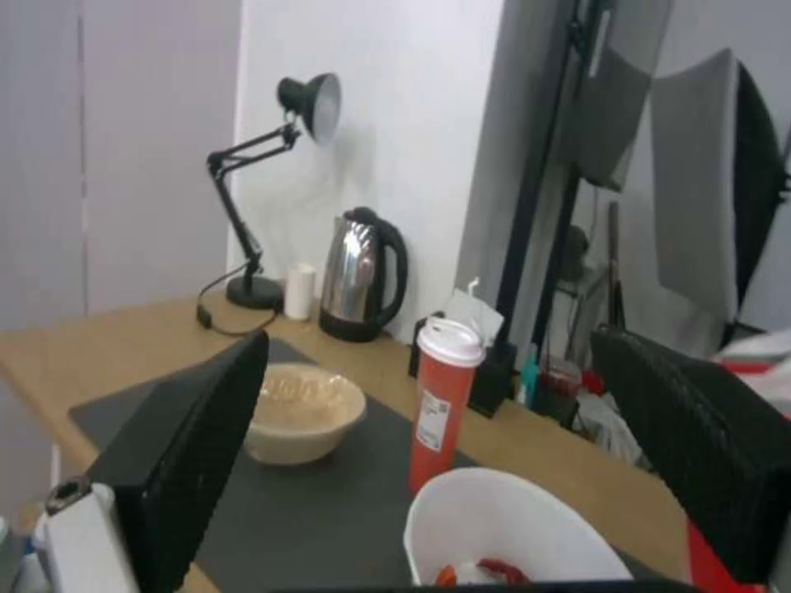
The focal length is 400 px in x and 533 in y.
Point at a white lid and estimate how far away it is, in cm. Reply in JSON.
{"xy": [451, 343], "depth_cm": 52.2}
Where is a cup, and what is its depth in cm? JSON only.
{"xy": [301, 278], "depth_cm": 97.5}
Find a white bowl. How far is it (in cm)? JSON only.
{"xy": [474, 513], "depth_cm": 48.9}
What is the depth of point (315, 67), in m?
1.116
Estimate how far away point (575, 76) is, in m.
0.939
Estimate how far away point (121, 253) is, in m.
1.216
